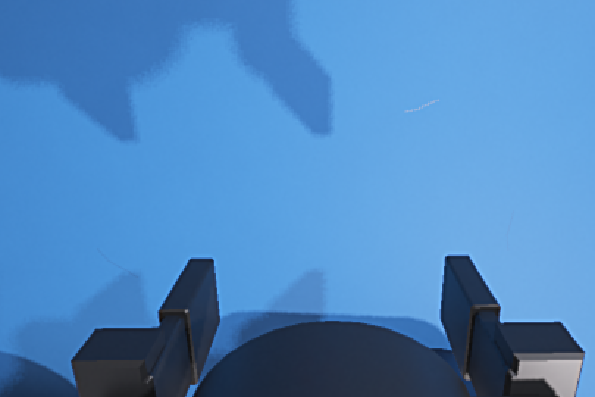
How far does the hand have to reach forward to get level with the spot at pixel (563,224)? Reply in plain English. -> The axial distance from the jaws to the spot at pixel (563,224) is 0.073 metres.
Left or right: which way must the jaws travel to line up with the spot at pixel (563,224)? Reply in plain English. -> Relative to my fingers, the spot at pixel (563,224) is on my right.
